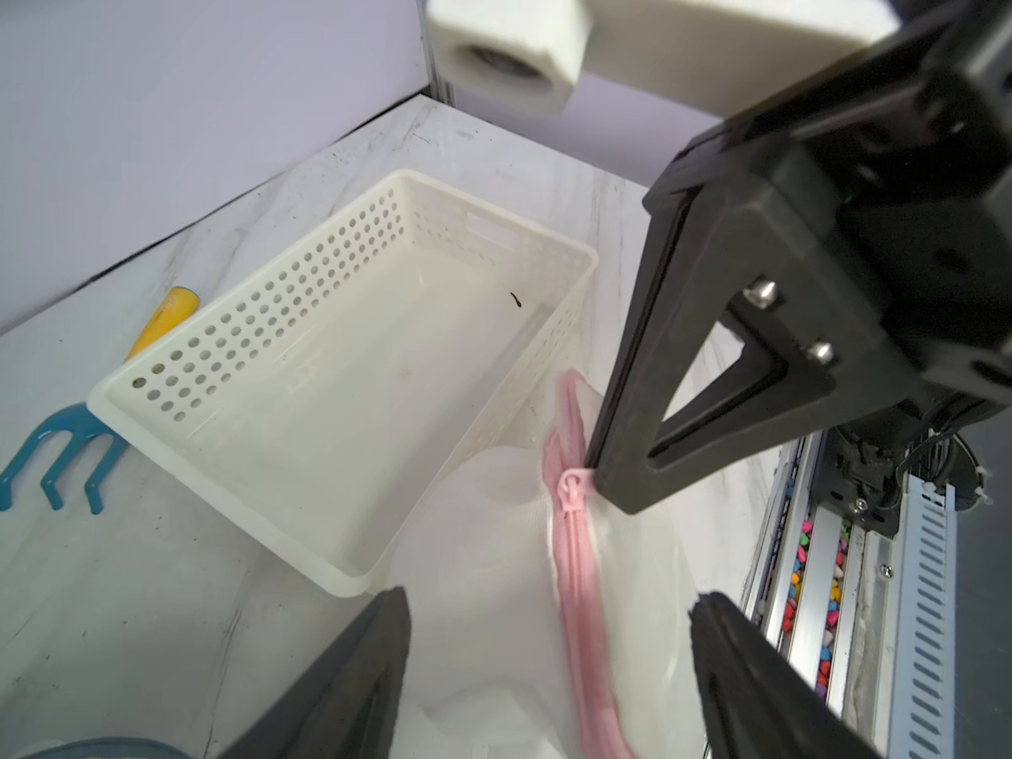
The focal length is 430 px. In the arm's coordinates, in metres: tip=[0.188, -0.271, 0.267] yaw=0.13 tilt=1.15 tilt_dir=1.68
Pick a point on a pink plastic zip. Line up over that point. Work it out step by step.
Pink plastic zip: pixel (568, 481)
Where the gripper would land: (538, 698)
Offset right in the picture ≈ 0.003 m
Offset up in the picture ≈ 0.034 m
Picture right, in the arm's axes = (cos(yaw), sin(yaw)) = (cos(0.13), sin(0.13)) = (0.992, 0.130)
Picture up, in the arm's axes = (-sin(yaw), cos(yaw)) = (-0.130, 0.992)
Move = offset right * picture right + offset up * picture up = 0.003 * (0.992, 0.130) + 0.034 * (-0.130, 0.992) = (-0.001, 0.034) m
Target = tip + move = (0.188, -0.271) + (-0.001, 0.034) = (0.187, -0.237) m
Length of the move = sqrt((-0.001)^2 + 0.034^2) = 0.034 m
Lined up before the move (within 0.02 m)? 0.034 >= 0.02, so no
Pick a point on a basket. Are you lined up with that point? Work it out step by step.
Basket: pixel (362, 367)
Where the gripper would land: (538, 698)
Offset right in the picture ≈ -0.183 m
Offset up in the picture ≈ 0.250 m
Picture right, in the arm's axes = (cos(yaw), sin(yaw)) = (cos(0.13), sin(0.13)) = (0.992, 0.130)
Picture up, in the arm's axes = (-sin(yaw), cos(yaw)) = (-0.130, 0.992)
Move = offset right * picture right + offset up * picture up = -0.183 * (0.992, 0.130) + 0.250 * (-0.130, 0.992) = (-0.214, 0.224) m
Target = tip + move = (0.188, -0.271) + (-0.214, 0.224) = (-0.026, -0.047) m
Length of the move = sqrt((-0.214)^2 + 0.224^2) = 0.310 m
Lined up (within 0.02 m)? 0.310 >= 0.02, so no
